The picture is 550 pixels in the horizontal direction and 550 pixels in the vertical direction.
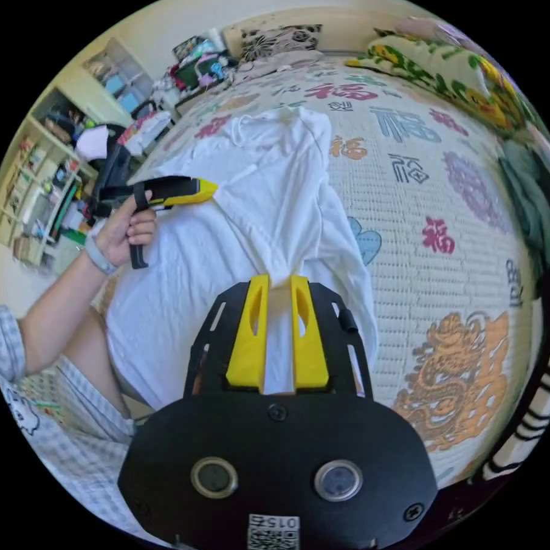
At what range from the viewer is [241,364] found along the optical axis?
6.3 cm

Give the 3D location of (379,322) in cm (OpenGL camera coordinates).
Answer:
(9.9, -4.4, -14.0)

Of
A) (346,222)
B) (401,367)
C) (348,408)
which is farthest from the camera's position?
(346,222)

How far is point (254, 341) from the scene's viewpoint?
0.239 feet

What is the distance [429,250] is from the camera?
139 millimetres

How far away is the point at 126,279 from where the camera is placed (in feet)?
0.99

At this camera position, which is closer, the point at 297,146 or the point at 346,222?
the point at 346,222

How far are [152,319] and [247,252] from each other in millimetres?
196

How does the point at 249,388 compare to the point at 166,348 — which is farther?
the point at 166,348

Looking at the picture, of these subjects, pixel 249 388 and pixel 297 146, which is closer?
pixel 249 388

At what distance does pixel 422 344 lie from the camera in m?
0.12

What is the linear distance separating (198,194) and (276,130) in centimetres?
21.0

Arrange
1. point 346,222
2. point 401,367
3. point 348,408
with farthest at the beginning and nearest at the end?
point 346,222
point 401,367
point 348,408

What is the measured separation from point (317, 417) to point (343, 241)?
0.16 meters

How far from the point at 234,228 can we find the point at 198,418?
211 millimetres

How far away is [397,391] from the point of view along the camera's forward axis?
0.11 m

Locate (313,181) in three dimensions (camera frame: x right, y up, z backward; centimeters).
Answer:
(4.8, 12.0, -19.8)

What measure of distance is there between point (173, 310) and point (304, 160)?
0.947ft

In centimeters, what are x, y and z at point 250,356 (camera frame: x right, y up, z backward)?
(-1.0, -3.4, -6.7)

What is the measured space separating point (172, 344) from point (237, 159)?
13.04 inches

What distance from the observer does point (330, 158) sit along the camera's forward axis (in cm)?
21.3

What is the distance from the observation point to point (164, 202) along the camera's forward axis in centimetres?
21.2

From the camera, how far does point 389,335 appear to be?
13.4 cm
